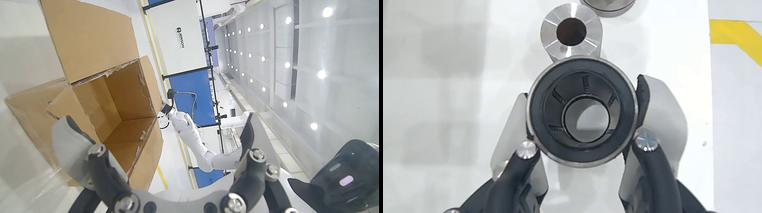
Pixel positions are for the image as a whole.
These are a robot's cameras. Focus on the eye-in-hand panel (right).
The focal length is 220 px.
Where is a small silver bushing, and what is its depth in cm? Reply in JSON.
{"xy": [571, 32], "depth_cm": 13.5}
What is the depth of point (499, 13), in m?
0.190
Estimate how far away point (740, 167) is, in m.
0.718
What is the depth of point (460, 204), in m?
0.170
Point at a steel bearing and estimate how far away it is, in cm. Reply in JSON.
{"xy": [581, 111], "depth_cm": 15.2}
